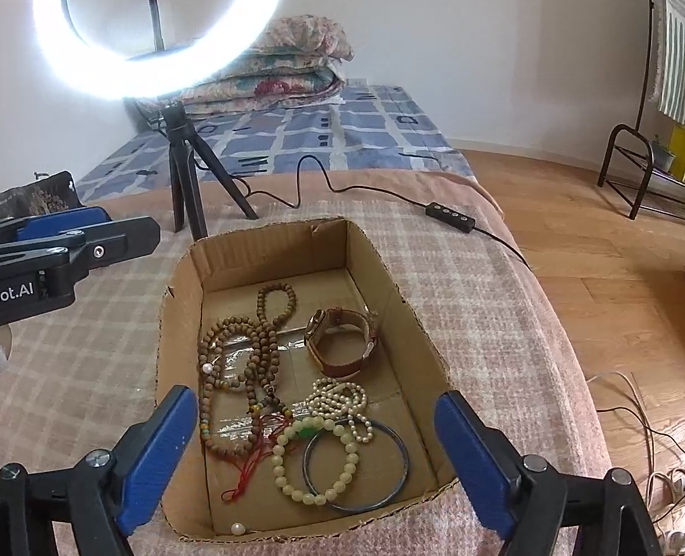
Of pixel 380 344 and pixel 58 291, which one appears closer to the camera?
pixel 58 291

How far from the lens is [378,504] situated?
0.600 ft

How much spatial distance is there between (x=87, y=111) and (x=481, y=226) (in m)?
1.088

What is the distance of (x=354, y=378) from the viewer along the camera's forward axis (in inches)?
10.36

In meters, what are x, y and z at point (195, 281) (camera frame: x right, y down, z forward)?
(-0.145, 0.002, 0.317)

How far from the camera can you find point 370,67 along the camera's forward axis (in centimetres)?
135.5

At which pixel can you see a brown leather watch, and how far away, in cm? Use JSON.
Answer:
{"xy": [343, 340], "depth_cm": 28.9}

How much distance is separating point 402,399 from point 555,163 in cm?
188.0

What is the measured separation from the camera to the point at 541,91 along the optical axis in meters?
1.334

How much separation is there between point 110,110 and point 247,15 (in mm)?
972

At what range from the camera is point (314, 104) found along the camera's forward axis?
40.67 inches

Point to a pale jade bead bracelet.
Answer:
(316,457)

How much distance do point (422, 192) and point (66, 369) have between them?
52.6 centimetres

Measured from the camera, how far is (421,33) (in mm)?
1228

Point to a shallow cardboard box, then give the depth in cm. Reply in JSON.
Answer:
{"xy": [368, 257], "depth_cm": 29.8}

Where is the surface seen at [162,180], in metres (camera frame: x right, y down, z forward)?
(-0.360, -0.205, 0.608)

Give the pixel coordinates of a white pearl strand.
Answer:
(343, 404)

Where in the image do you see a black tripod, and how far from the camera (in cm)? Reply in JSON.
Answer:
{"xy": [187, 171], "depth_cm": 33.4}

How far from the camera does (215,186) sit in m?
0.540

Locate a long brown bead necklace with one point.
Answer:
[263,349]

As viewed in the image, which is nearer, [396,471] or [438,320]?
[396,471]

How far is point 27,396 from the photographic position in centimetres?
22.8

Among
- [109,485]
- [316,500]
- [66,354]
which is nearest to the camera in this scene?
[109,485]
